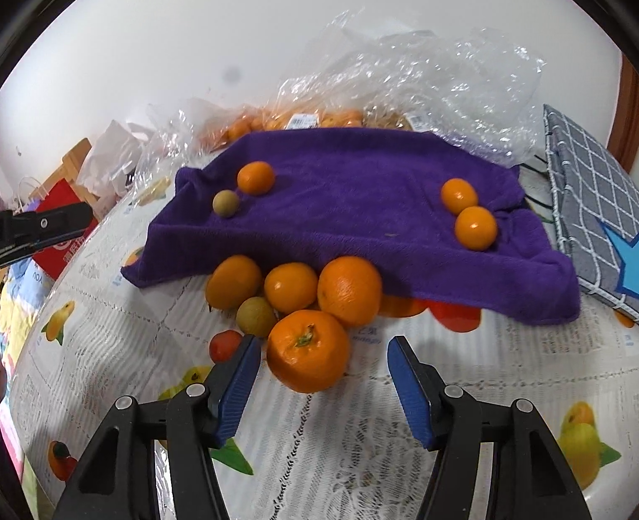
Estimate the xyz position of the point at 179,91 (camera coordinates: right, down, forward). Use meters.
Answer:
(-0.328, -0.400, 0.443)

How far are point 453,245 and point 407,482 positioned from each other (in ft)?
0.537

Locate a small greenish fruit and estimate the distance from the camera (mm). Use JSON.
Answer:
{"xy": [256, 316], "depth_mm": 146}

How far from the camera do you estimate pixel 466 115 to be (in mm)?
253

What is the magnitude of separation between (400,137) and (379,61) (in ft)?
0.564

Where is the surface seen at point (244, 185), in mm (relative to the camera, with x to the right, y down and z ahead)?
(-76, -76, 248)

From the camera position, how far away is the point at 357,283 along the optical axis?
13.3 cm

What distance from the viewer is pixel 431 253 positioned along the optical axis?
13.8 cm

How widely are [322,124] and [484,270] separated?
31.1cm

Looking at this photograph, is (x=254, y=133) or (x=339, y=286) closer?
(x=339, y=286)

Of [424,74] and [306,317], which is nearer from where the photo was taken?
[306,317]

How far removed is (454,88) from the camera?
0.252 m

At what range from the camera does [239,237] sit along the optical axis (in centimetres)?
17.1

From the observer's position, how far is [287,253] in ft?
0.539

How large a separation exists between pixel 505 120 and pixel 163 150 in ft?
1.643

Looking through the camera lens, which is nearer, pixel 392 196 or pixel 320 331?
pixel 320 331

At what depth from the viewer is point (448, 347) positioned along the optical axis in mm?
133

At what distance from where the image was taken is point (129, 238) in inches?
10.26
